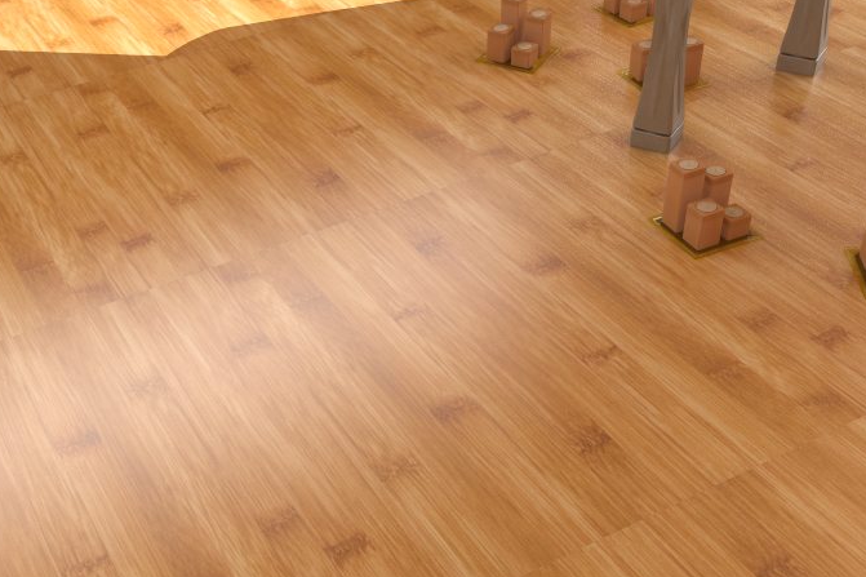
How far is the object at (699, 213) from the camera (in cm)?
194.6
